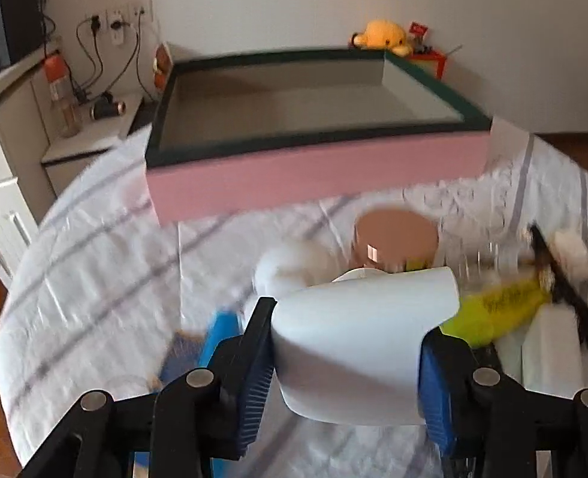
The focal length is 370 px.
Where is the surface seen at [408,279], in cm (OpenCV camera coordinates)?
(3.4, 1.2, 10.8)

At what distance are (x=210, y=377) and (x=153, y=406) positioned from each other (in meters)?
0.016

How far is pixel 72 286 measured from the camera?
216 millimetres

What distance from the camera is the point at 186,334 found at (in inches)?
7.24

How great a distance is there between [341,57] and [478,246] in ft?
1.030

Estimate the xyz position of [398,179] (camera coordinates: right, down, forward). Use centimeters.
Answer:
(8.4, -4.7, 28.6)

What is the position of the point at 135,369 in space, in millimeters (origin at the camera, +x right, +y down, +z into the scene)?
(-86, 70, 177)

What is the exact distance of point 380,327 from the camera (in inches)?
3.95

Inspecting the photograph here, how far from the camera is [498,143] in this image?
13.77 inches

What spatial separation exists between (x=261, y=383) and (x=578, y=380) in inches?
5.56

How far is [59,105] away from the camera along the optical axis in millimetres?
918

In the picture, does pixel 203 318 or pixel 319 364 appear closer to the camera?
pixel 319 364

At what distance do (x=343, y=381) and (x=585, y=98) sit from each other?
8.334 feet

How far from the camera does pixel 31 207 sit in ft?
2.842

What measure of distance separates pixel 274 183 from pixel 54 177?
1.033 m

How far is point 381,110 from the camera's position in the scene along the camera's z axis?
398 millimetres

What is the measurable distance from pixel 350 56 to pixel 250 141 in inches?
10.71

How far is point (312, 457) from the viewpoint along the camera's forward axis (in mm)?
145

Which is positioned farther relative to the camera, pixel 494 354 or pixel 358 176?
pixel 358 176

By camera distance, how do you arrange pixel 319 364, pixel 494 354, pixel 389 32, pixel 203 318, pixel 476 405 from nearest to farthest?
1. pixel 476 405
2. pixel 319 364
3. pixel 494 354
4. pixel 203 318
5. pixel 389 32

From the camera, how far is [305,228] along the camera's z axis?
0.260 metres

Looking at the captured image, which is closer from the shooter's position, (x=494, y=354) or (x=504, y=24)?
(x=494, y=354)

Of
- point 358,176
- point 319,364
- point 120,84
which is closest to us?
point 319,364
